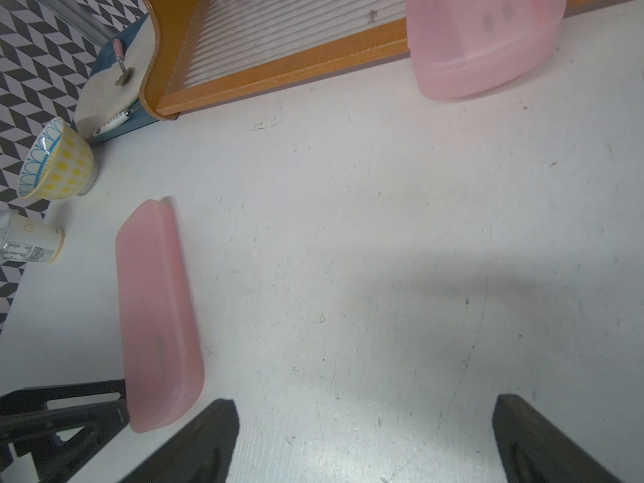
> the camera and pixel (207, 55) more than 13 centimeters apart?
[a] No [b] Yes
b
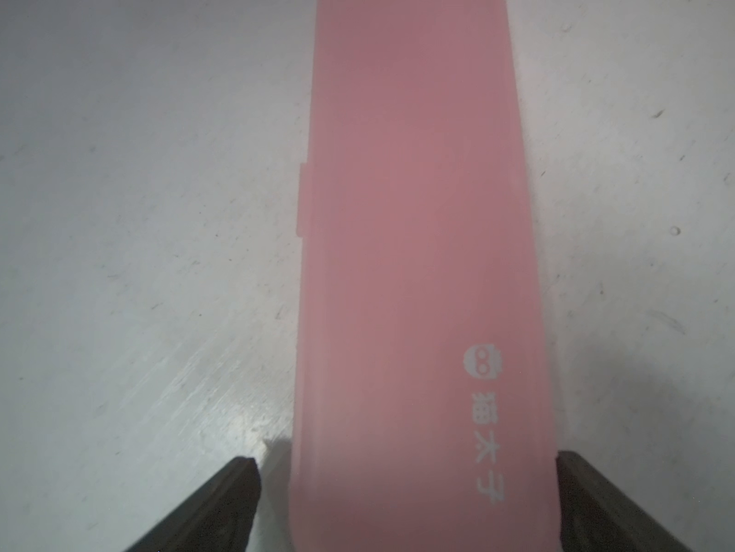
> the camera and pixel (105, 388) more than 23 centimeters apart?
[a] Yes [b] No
b
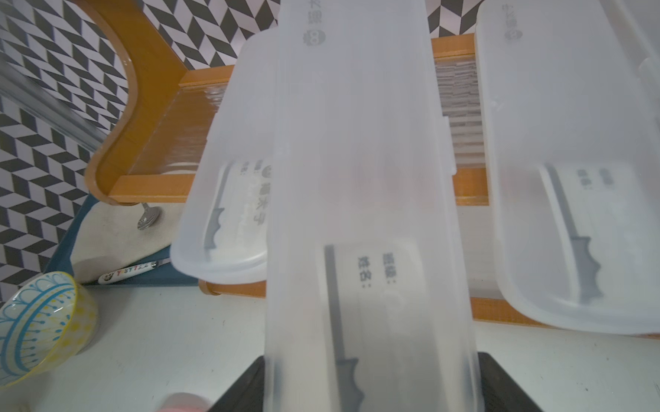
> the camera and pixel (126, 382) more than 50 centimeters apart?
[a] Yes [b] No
b
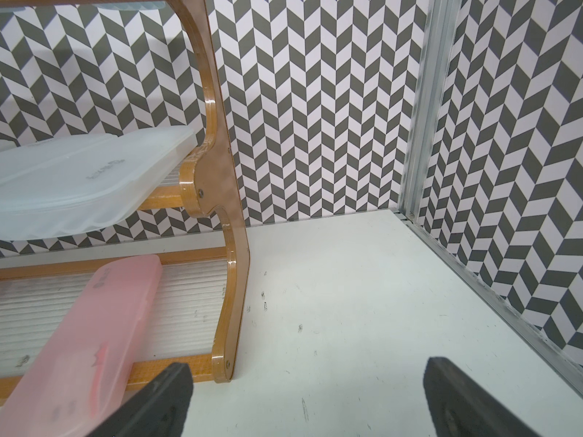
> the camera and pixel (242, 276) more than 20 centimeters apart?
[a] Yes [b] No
a
